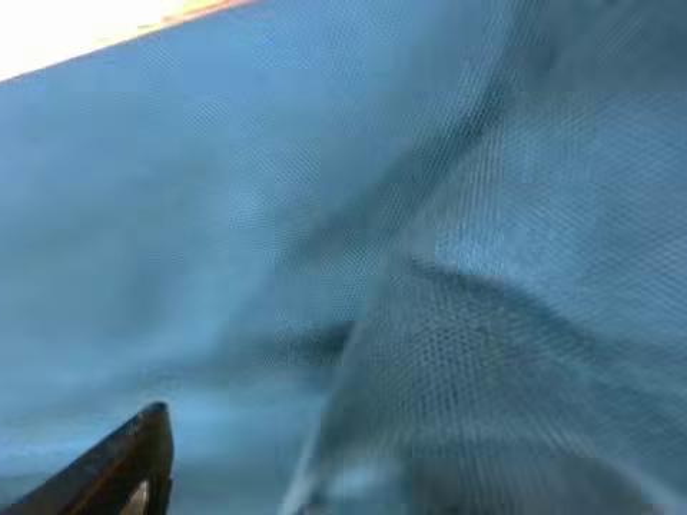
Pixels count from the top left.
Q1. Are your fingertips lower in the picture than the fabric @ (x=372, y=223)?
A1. yes

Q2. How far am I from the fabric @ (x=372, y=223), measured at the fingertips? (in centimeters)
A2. 6

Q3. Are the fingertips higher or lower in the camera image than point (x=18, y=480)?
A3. higher

